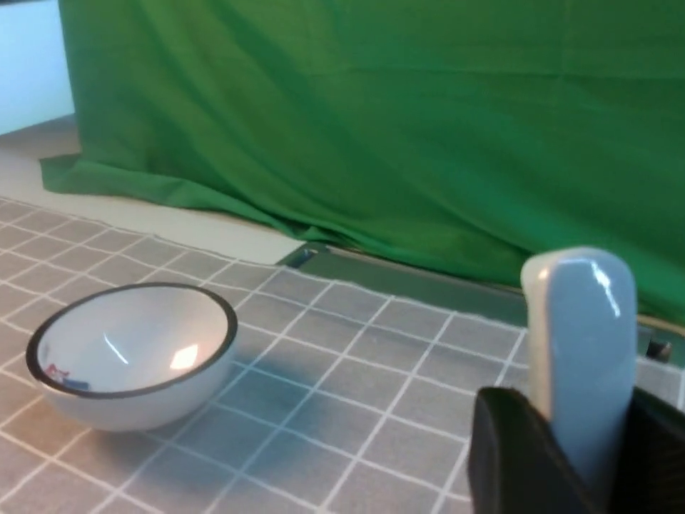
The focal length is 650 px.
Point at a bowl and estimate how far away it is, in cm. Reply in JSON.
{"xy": [130, 354], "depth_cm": 38.7}
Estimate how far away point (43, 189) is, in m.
0.698
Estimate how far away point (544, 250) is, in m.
0.470
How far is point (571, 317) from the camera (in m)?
0.108
